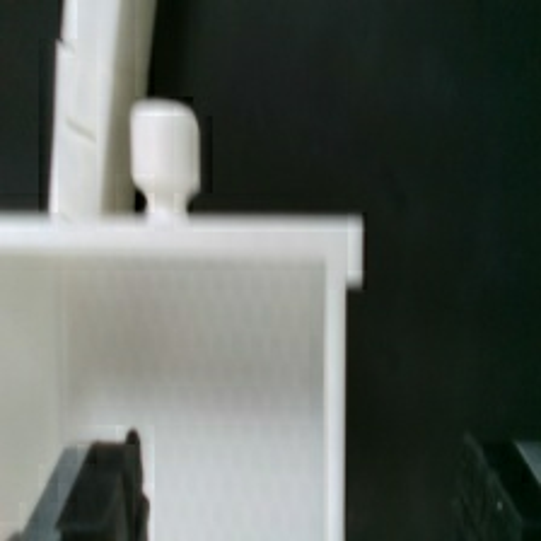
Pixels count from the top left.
Give the depth of point (274, 44) relative to the camera. -> Approx. 16.5 centimetres.
From the camera's point of view, is point (479, 114) more than 12 centimetres away? -> Yes.
How far from the camera would you say point (406, 348) is? -> Approx. 17.4 centimetres.
From where this photo was taken, how far away is point (172, 460)? -> Approx. 16.0 centimetres.
Say the depth of point (143, 334). -> Approx. 15.5 centimetres.
Estimate how far from the lens point (80, 90) is. -> Approx. 14.6 centimetres.
